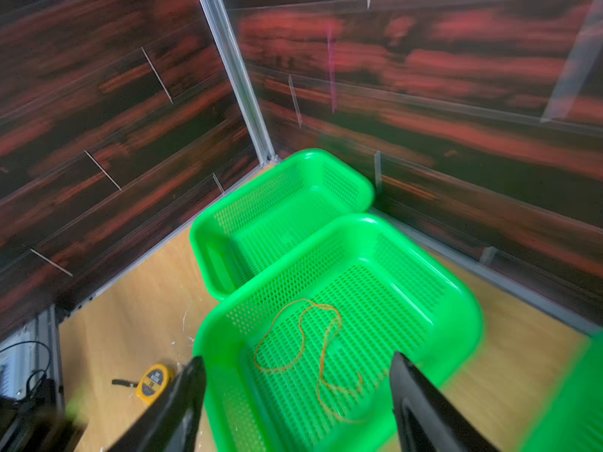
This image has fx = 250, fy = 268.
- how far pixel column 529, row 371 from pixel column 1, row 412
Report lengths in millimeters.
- Around 614 mm
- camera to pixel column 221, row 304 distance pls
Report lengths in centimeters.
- Around 42.2 cm
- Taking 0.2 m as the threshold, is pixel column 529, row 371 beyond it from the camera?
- Yep
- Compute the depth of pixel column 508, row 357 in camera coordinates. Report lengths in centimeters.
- Around 38.4 cm
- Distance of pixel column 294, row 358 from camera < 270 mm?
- Nope
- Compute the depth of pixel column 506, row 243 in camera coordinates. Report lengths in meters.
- Around 0.422 m
